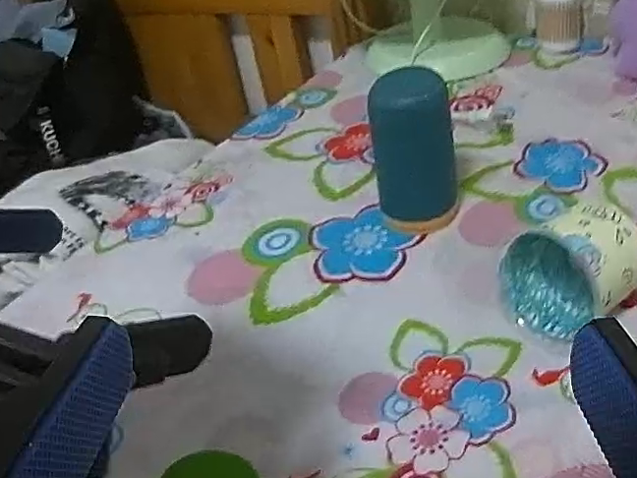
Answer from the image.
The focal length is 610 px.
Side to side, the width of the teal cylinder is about 2.2 inches.
